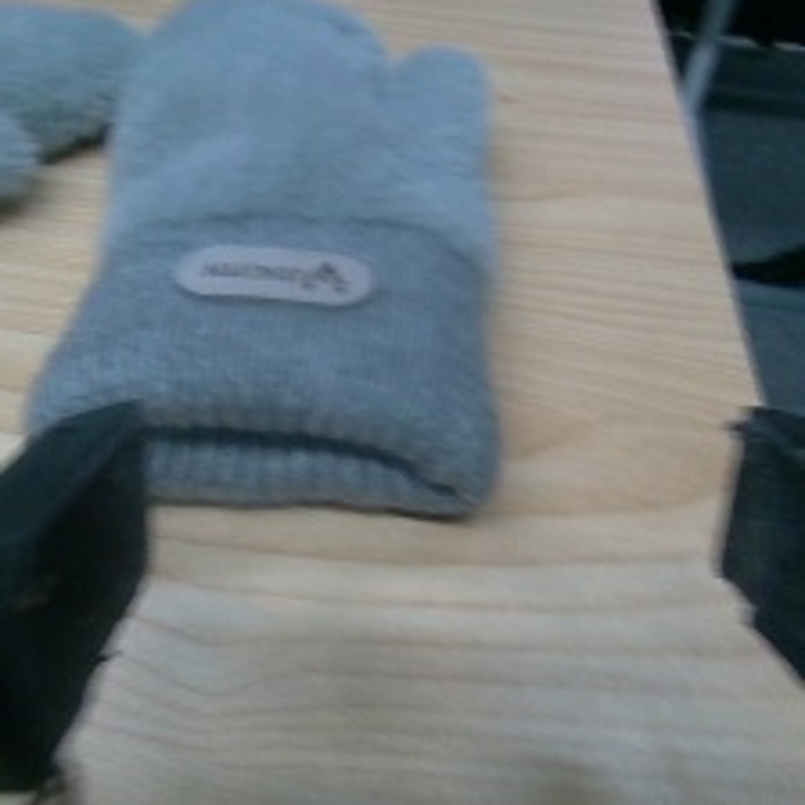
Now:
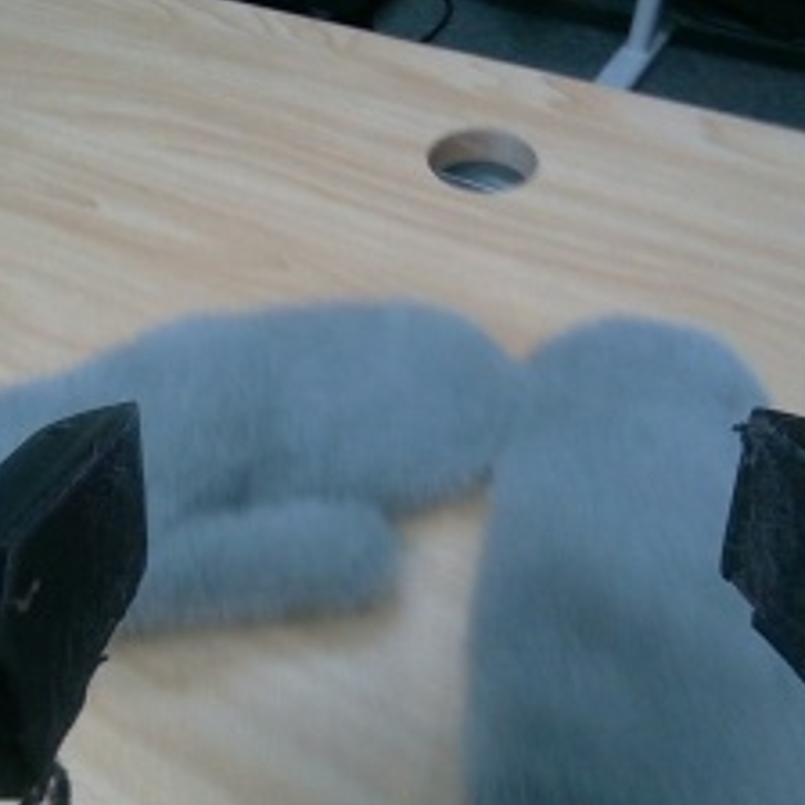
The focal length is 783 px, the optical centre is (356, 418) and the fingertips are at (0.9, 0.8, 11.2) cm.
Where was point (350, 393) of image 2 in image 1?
out of view
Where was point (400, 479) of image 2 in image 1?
[29, 98]
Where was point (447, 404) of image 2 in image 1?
[72, 45]
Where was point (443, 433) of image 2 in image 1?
[71, 64]
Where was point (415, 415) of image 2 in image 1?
[38, 52]
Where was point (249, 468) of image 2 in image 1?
out of view
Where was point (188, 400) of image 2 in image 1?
out of view
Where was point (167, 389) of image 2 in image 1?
out of view
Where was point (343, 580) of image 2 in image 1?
out of view
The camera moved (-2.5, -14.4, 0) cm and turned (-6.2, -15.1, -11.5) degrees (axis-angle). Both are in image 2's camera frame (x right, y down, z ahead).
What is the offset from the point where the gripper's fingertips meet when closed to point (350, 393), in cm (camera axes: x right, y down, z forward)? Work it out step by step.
Same point in image 1: out of view, so can't triangulate
Depth ≈ 23.4 cm
Right of the camera = (x − centre x) × depth / focal length = (350 − 356) × 23.4 / 783 = -0.2 cm
Down from the camera = (y − centre y) × depth / focal length = (393 − 418) × 23.4 / 783 = -0.7 cm
From the fingertips = (right, down, depth) − fingertips = (-0.2, -0.7, 23.4) − (0.9, 0.8, 11.2) = (-1.1, -1.5, 12.2) cm
Would closing now pinch that exact spot? no
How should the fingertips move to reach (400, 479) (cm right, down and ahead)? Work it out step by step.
Same point in image 1: (29, 98)
Lens distortion: small
Without the rotation = (29, 98) rotated by (6.2, 15.1, 11.5) degrees = (316, -21)
Shift in y = -21 − 479 = -500 px
Pixels from centre = -21 − 418 = -439 px
Depth = (focal length × move down − pixels from centre × move ahead) / shift = (783 × (-14.4) − (-439) × 0) / (-500) = (-11275.2 − 0) / (-500) = -11275.2 / (-500) = 22.6 cm
Right of the camera = (x − centre x) × depth / focal length = (400 − 356) × 22.6 / 783 = 1.3 cm
Down from the camera = (y − centre y) × depth / focal length = (479 − 418) × 22.6 / 783 = 1.8 cm
From the fingertips = (right, down, depth) − fingertips = (1.3, 1.8, 22.6) − (0.9, 0.8, 11.2) = (0.4, 1.0, 11.4) cm
Would closing now pinch that exact spot? no
